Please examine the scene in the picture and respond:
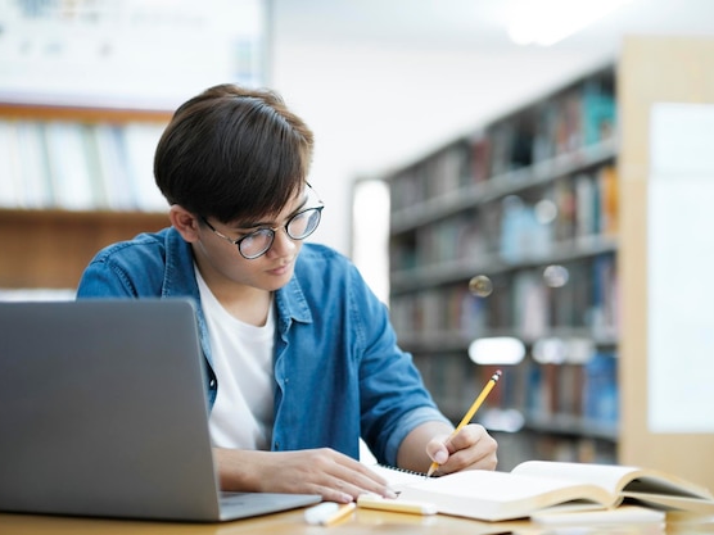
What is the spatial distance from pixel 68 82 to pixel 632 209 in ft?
7.34

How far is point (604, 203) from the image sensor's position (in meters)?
4.26

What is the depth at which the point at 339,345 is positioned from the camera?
1.74 m

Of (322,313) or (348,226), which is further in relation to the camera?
(348,226)

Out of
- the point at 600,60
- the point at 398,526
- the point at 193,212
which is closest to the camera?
the point at 398,526

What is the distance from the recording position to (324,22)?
289 inches

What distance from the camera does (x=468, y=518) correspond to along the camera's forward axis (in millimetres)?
1088

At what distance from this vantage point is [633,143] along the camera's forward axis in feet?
13.2

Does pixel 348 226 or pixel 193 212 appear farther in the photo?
pixel 348 226

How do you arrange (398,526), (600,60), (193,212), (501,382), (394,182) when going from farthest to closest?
1. (394,182)
2. (501,382)
3. (600,60)
4. (193,212)
5. (398,526)

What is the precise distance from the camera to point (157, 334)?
99 cm

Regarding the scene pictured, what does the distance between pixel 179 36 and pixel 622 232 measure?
2.00m

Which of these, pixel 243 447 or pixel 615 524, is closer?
pixel 615 524

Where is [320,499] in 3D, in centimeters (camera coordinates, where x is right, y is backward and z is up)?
(-4, -116, -26)

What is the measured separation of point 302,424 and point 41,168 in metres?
1.40

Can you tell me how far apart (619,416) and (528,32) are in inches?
148

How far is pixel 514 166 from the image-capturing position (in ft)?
17.5

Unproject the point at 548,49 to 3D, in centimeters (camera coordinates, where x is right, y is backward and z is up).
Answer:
(149, -802, 169)

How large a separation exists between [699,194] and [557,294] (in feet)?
3.29

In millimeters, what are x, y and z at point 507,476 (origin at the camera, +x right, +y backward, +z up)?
(178, -1225, -247)

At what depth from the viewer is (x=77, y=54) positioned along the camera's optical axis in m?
2.73

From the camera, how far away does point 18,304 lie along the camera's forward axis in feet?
3.43

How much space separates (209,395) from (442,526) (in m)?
0.64
